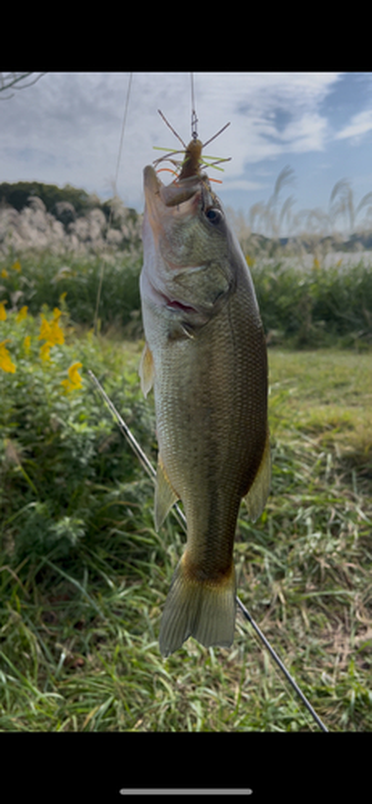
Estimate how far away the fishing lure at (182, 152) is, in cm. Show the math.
Opposite edges: (153, 162), (230, 161)
Physical size ≈ 8.5 cm
Apparent size = sqrt((230 - 153)^2 + (162 - 161)^2) = 77 px
Focal length ≈ 590 px
Depth = focal length * physical size / apparent size = 590 * 8.5 / 77 = 65.1 cm
